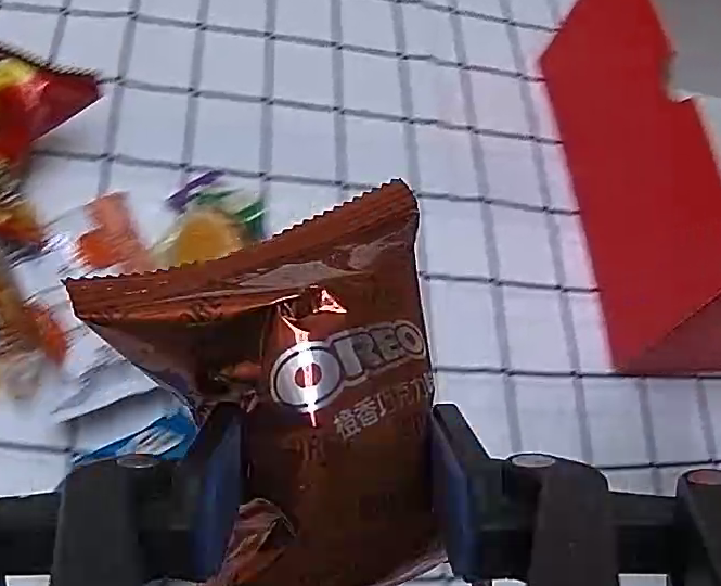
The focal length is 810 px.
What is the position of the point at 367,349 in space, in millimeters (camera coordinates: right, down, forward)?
(1, 10, 143)

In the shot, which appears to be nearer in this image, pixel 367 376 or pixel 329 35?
pixel 367 376

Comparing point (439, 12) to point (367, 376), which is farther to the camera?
point (439, 12)

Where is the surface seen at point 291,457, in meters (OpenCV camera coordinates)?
(-0.012, 0.028, 0.137)

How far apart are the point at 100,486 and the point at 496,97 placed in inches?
15.99

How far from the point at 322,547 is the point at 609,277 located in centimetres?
29.7

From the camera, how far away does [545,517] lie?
9.0 centimetres

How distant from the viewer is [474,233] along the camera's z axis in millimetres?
408

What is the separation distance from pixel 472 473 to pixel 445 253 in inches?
11.48

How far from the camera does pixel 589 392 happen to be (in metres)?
0.39

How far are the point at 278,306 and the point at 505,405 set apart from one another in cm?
24.9

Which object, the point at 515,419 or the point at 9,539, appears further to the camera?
the point at 515,419

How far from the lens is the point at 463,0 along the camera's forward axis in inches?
19.29

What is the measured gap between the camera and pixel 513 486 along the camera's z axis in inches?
4.14

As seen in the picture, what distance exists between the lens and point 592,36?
417 millimetres

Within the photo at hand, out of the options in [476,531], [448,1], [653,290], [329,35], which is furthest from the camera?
[448,1]

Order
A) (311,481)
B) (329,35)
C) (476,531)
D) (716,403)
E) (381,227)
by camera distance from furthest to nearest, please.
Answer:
(329,35) → (716,403) → (381,227) → (311,481) → (476,531)

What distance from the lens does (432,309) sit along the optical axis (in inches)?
14.99

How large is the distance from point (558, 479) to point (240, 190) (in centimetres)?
30.3

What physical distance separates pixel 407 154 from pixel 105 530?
0.35 meters

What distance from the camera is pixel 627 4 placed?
38.6 cm

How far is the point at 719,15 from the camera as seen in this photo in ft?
1.48

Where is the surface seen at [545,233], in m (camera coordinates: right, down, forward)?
(0.098, -0.030, 0.422)
